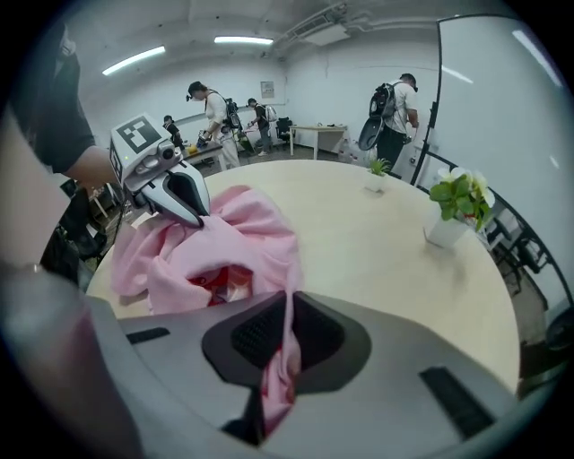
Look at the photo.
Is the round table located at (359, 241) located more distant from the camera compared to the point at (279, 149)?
no

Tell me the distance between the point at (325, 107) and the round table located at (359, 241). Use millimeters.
Roughly 4066 millimeters in a straight line.

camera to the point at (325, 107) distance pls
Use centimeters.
Around 275.2 centimeters.

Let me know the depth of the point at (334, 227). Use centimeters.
I'd say 23.0 centimeters.

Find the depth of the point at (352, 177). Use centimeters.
I'd say 40.0 centimeters.

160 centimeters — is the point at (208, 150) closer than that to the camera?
yes

